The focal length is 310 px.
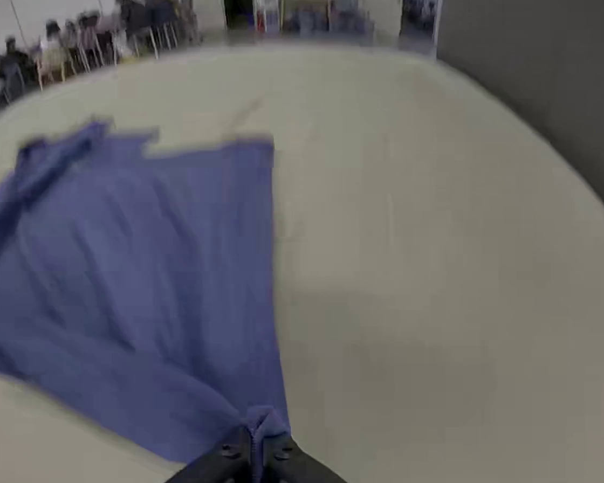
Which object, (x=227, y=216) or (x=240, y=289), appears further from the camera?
(x=227, y=216)

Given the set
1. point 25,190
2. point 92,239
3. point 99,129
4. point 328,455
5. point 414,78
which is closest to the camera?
point 328,455

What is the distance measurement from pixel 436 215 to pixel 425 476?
0.252 meters

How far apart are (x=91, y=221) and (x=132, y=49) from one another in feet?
16.487

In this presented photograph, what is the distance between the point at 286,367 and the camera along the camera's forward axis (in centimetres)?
19.3

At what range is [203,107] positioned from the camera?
1.769 ft

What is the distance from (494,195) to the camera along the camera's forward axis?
366mm

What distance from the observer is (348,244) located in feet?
0.912

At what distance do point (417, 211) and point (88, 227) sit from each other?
1.174 ft

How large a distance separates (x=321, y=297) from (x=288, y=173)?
177mm

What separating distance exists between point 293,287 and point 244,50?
1097 mm

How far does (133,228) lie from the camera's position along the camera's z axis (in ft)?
0.922

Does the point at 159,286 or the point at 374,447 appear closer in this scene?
the point at 374,447

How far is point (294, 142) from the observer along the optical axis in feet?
1.378

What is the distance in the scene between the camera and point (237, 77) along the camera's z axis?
0.695 m

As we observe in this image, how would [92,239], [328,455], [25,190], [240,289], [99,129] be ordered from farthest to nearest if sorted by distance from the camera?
[99,129] → [25,190] → [92,239] → [240,289] → [328,455]

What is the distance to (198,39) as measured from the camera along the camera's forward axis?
4.858 meters

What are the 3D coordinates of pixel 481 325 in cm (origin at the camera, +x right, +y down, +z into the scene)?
(15.2, 6.1, 22.4)

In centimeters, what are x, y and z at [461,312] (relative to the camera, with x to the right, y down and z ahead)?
(13.5, 5.3, 23.1)

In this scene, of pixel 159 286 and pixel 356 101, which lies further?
pixel 356 101

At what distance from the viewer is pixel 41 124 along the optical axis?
0.631m

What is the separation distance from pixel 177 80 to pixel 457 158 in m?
0.693

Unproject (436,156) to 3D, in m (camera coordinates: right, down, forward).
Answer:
(0.196, -0.129, 0.422)
